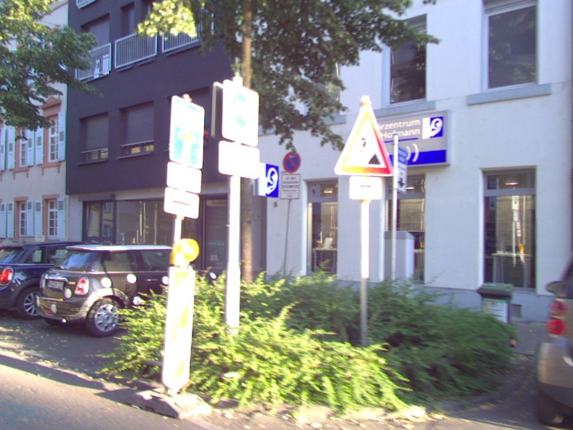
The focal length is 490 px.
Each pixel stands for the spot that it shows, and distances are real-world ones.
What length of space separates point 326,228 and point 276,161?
307cm

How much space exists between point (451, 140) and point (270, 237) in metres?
6.42

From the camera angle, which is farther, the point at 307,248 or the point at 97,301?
the point at 307,248

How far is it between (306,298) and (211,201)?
10.6 m

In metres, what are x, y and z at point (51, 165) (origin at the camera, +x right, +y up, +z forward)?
(-9.61, 1.98, 19.70)

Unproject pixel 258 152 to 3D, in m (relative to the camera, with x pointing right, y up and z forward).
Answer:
(-0.33, 0.71, 5.82)

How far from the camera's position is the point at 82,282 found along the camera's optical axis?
292 inches

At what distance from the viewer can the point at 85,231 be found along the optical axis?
18.3 m

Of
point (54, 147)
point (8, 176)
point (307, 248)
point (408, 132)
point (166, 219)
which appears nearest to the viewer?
point (408, 132)

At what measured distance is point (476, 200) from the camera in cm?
1022

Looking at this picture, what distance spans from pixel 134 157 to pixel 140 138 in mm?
685

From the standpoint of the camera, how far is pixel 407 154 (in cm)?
1089

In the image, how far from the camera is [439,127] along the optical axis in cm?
1049

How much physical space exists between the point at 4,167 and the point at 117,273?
58.7ft

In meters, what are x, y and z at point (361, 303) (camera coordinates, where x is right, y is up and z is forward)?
(0.97, -1.13, 6.53)

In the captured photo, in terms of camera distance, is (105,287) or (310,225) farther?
(310,225)

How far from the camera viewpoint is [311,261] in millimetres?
12960

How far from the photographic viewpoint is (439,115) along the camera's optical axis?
10525 mm

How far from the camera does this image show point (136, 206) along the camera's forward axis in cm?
1699

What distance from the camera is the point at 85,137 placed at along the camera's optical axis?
18269 millimetres

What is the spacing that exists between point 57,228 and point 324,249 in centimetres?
1212

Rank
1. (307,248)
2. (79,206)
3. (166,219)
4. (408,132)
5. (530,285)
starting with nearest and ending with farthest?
(530,285)
(408,132)
(307,248)
(166,219)
(79,206)

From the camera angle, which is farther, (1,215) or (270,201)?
(1,215)
